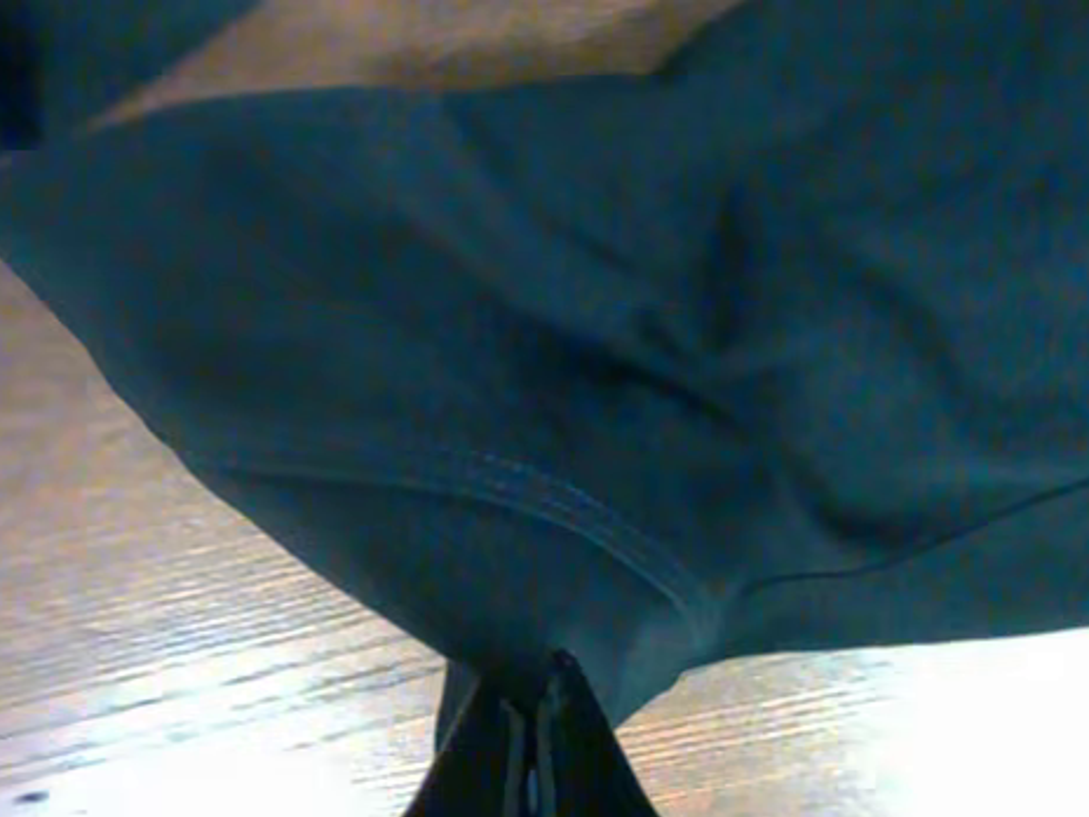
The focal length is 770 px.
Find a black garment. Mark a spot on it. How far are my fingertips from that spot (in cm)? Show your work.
Where the fingertips would meet: pixel (531, 693), depth ≈ 9.5 cm
Black garment: pixel (754, 353), depth ≈ 16.4 cm
Ahead = object depth - fingertip depth = 16.4 - 9.5 = 6.9 cm
Right of the fingertips ≈ 4.7 cm
Down from the fingertips ≈ -4.9 cm
Distance = sqrt(ahead^2 + right^2 + down^2) = sqrt(6.9^2 + 4.7^2 + (-4.9)^2) = 9.7 cm
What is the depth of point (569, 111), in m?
0.159
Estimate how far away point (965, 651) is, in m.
0.183
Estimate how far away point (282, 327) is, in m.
0.168
